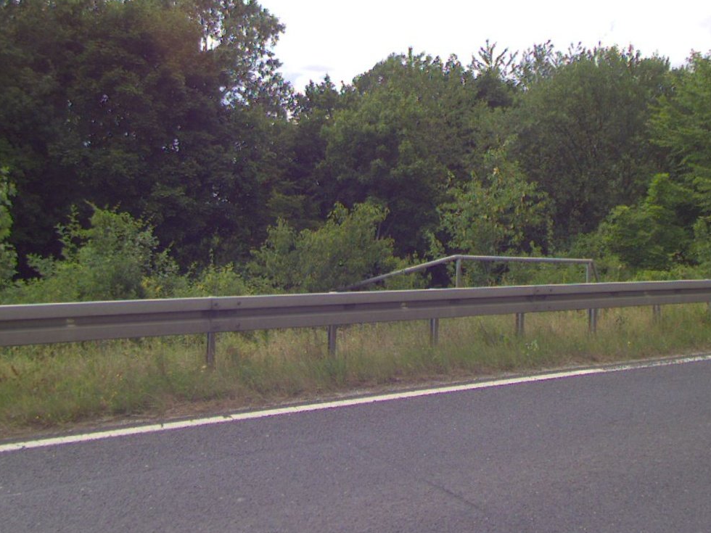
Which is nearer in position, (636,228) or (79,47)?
(636,228)

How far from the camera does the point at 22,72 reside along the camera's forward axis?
2334cm

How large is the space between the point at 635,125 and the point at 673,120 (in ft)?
20.6

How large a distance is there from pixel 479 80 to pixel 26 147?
21.8 meters

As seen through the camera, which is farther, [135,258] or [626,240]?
[626,240]

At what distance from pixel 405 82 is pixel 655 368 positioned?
23.8 meters

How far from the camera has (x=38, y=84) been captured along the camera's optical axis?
23438mm

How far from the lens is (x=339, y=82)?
113ft

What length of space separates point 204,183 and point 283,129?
5099 millimetres

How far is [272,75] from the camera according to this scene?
3573 cm

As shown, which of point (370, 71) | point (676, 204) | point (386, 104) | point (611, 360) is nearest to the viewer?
point (611, 360)

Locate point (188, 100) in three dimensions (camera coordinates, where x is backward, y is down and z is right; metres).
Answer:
(-26.18, -5.98, -6.28)

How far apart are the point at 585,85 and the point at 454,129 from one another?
10450mm

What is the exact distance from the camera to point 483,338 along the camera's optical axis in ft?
27.6

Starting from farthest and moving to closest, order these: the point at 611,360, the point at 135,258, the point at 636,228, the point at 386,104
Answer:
the point at 386,104, the point at 636,228, the point at 135,258, the point at 611,360

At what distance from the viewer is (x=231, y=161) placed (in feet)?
93.7

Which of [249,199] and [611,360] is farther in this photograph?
[249,199]

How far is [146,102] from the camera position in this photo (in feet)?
83.3

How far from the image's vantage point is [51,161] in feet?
77.7

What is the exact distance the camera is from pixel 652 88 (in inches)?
955

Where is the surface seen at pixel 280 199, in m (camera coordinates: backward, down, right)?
(-28.76, -2.61, -3.09)

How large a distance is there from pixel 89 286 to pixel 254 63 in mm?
30758

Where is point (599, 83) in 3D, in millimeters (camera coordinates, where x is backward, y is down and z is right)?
(-23052, -5685, 7813)
